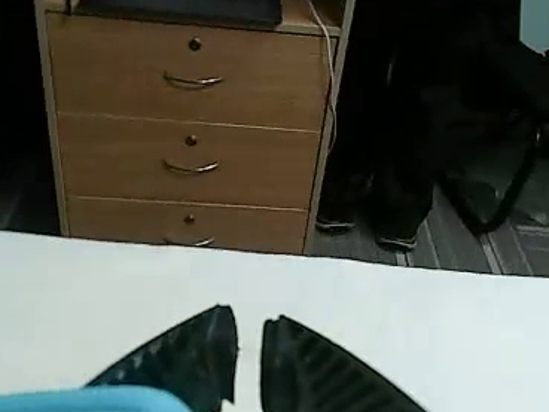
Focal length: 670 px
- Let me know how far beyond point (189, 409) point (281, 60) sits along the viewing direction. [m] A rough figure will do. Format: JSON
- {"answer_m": 1.1}
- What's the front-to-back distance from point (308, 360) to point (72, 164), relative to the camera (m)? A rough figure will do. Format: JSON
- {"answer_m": 1.2}
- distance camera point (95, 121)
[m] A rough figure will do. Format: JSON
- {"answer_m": 1.3}
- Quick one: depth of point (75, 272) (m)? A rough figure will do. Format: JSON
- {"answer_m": 0.5}
